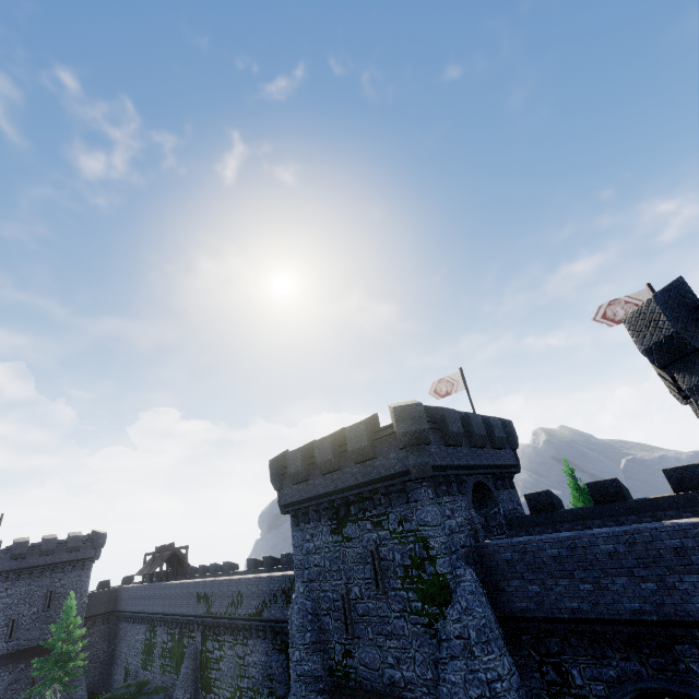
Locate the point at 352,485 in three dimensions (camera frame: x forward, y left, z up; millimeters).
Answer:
(17109, -134, -6657)

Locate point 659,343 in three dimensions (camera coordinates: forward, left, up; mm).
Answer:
(10000, -8859, 172)

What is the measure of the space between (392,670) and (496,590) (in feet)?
17.4

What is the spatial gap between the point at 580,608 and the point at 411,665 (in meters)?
6.71

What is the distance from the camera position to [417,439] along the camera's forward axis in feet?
49.8

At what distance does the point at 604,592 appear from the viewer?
12188 mm

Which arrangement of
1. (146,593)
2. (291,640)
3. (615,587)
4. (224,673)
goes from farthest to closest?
(146,593)
(224,673)
(291,640)
(615,587)

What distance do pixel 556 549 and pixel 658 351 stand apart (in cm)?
839

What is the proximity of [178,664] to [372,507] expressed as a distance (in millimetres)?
31656

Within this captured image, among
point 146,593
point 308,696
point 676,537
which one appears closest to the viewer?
point 676,537

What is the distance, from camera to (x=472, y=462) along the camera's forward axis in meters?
17.8

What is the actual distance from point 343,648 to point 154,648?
33342mm

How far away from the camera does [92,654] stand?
4306 centimetres

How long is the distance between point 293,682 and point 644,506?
17.9 meters

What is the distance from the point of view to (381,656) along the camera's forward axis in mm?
14617

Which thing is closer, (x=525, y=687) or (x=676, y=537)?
(x=676, y=537)

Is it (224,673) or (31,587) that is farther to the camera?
(31,587)

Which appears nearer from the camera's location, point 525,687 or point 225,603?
point 525,687

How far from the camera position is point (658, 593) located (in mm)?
11266

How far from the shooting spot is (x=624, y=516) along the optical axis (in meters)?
15.0

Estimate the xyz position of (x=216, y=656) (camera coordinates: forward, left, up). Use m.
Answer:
(28.22, 10.71, -24.82)

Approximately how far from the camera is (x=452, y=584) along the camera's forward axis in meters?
13.6

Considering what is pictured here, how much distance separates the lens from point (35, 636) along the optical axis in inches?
1524
